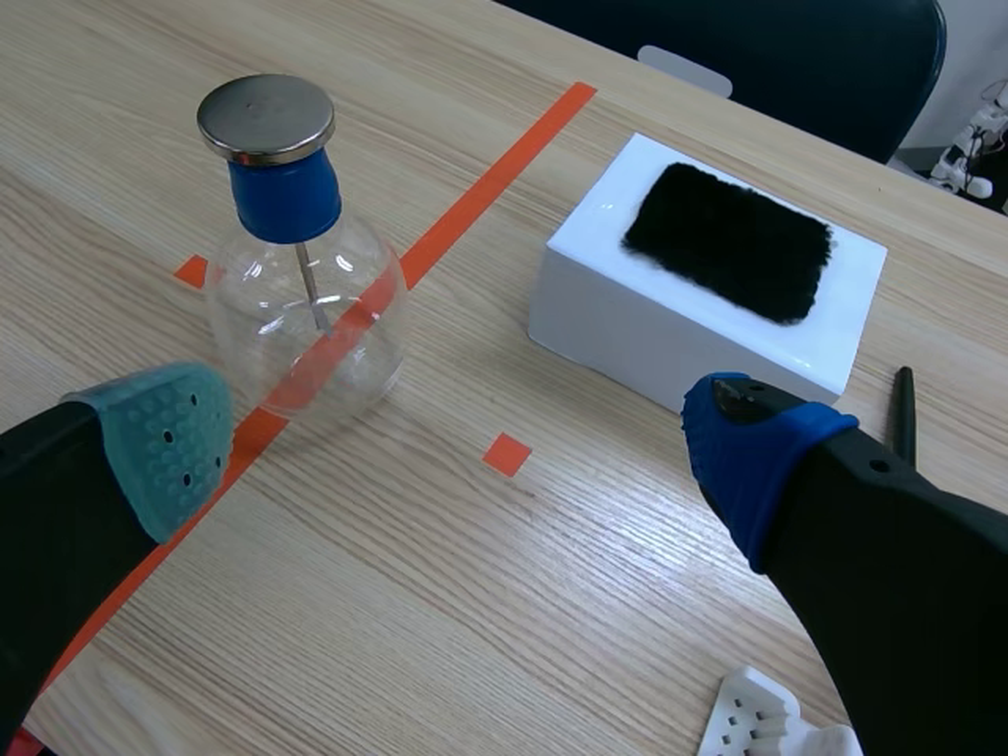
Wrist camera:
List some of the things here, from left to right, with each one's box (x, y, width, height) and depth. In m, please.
1. clear glass bottle: [197, 74, 209, 347], 0.258 m
2. dark blue chair: [498, 0, 449, 162], 0.535 m
3. white box: [529, 134, 358, 279], 0.318 m
4. black fur pad: [624, 164, 206, 160], 0.312 m
5. white plastic part: [931, 159, 63, 39], 1.468 m

